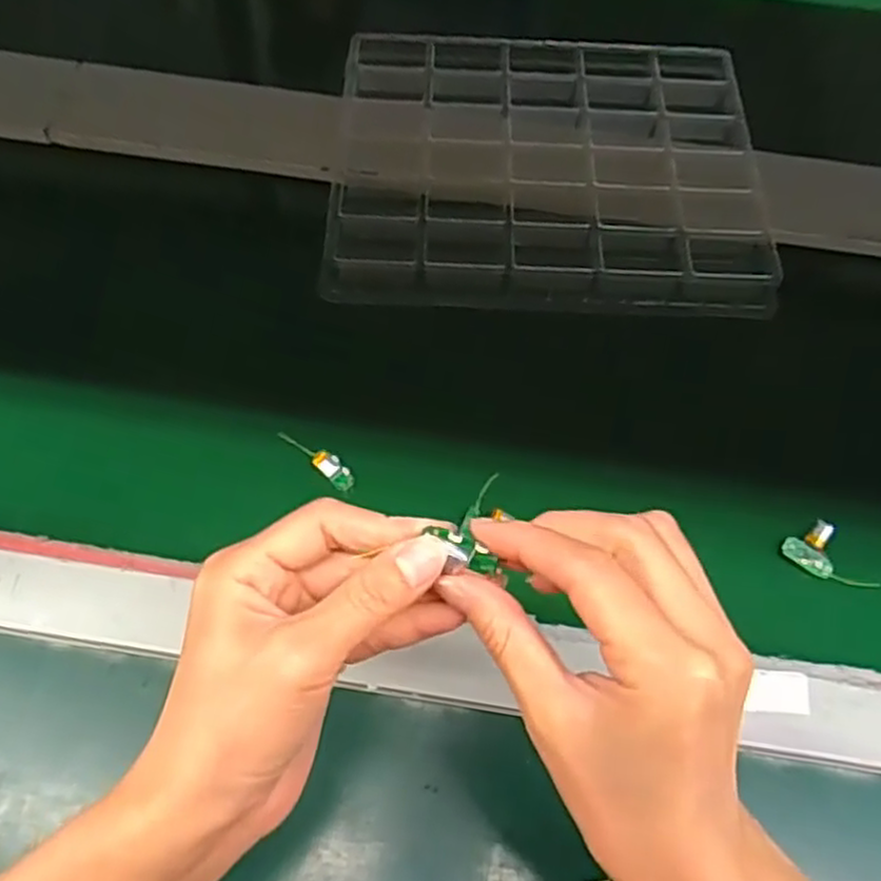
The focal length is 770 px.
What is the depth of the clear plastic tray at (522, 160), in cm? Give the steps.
Edges: (324, 241), (781, 261)
Physical size ≈ 33.2 cm
Size in the image = √((781 - 324)² + (261 - 241)²) = 457 px
Depth = focal length × physical size / size in the image = 770 × 33.2 / 457 = 55.9 cm
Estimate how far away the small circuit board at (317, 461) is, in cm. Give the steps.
Edges: (282, 432), (347, 492)
Physical size ≈ 5.2 cm
Size in the image = √((347 - 282)² + (492 - 432)²) = 88 px
Depth = focal length × physical size / size in the image = 770 × 5.2 / 88 = 45.5 cm
